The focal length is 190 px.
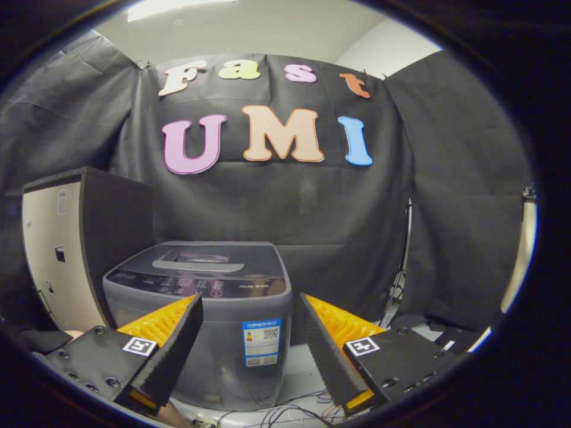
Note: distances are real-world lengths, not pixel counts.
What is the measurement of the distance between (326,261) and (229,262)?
0.503 m

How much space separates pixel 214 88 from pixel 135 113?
43.2 centimetres

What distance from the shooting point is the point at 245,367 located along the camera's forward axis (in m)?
0.236

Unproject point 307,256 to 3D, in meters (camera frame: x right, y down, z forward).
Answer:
(0.095, 0.198, 0.779)

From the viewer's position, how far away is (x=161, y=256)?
1.334 ft

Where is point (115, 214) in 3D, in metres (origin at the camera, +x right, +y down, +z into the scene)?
(-0.376, -0.003, 0.314)

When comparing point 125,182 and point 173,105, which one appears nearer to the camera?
point 125,182

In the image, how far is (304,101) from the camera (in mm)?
779

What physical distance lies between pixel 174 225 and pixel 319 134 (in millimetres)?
771

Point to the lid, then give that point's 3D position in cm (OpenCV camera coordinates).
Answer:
(207, 261), at (-17.7, 12.6, 40.8)

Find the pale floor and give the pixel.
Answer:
[302, 371]

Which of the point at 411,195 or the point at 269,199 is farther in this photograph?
the point at 411,195

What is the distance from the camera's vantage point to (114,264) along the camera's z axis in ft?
0.967

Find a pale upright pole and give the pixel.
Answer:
(522,249)

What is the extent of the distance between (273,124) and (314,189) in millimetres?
354

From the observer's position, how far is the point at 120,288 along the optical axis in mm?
227

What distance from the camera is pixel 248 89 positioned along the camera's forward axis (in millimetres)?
732

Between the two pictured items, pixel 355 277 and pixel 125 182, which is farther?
pixel 355 277

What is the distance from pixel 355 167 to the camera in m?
0.829

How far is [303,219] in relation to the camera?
2.548 feet
